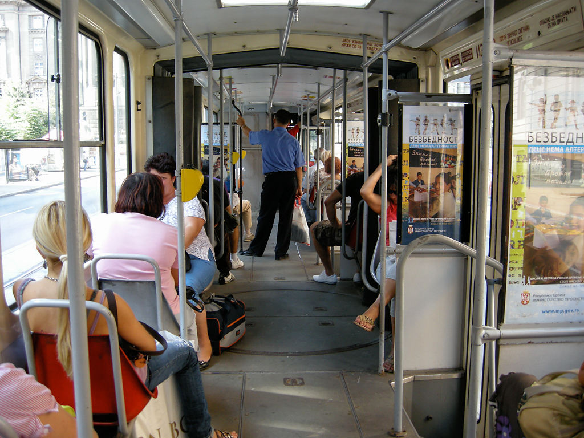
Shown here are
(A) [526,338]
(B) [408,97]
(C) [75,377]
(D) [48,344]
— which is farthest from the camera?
(B) [408,97]

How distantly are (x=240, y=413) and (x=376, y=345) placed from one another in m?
1.42

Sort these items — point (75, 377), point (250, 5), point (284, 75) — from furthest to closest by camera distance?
point (284, 75) → point (250, 5) → point (75, 377)

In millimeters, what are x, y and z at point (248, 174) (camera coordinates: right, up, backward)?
(-1009, 1049, -12133)

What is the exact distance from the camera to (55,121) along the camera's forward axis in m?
3.06

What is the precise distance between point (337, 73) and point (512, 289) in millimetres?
5530

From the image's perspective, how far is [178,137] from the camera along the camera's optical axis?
2.76m

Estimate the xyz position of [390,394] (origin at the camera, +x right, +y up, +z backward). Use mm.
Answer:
(631, -1124, -3320)

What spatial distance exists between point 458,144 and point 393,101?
65.2 inches

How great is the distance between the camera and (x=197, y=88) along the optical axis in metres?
5.32

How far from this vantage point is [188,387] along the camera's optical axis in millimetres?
2598

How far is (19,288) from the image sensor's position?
80.6 inches

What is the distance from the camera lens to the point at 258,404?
3201 millimetres

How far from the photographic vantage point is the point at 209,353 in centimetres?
376

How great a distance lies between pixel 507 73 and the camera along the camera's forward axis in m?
2.88

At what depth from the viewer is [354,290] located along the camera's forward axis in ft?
18.8

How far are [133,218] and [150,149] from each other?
1.99m

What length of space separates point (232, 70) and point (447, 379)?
5.24 meters

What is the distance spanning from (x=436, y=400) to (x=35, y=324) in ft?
8.40

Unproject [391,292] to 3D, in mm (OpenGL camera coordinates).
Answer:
(720, -530, -3748)

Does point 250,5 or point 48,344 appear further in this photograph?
point 250,5

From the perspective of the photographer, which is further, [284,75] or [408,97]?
[284,75]

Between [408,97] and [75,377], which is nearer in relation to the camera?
[75,377]
